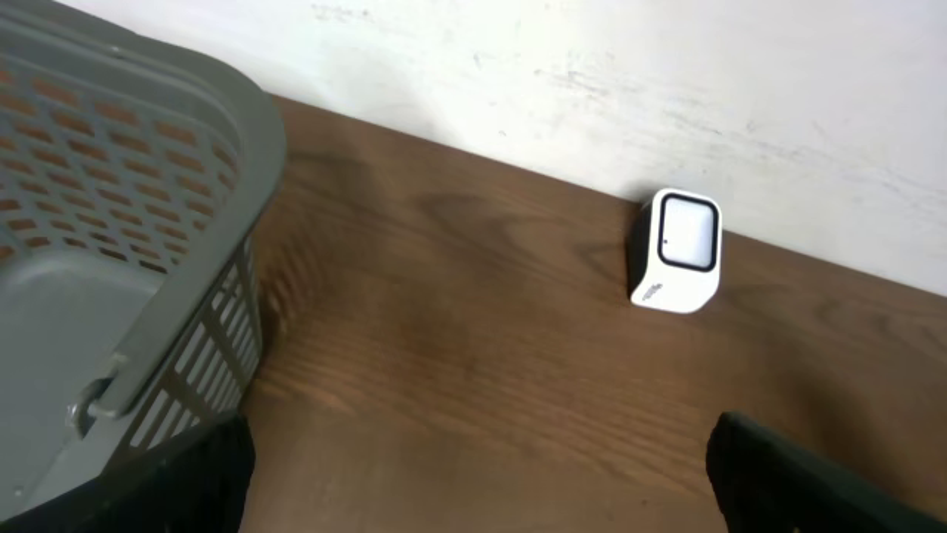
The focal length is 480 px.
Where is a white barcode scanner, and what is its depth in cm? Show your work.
Position in the image: (675, 239)
Edge pixels: (670, 311), (677, 189)
Size in pixels = √((677 − 670)² + (311 − 189)²) = 122 px
True size ≈ 14.0 cm
Distance = focal length × true size / size in pixels = 480 × 14.0 / 122 = 55.1 cm
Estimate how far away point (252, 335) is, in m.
0.381
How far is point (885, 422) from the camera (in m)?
0.563
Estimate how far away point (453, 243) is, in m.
0.559
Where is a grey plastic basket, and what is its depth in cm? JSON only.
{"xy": [142, 141], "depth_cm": 31.4}
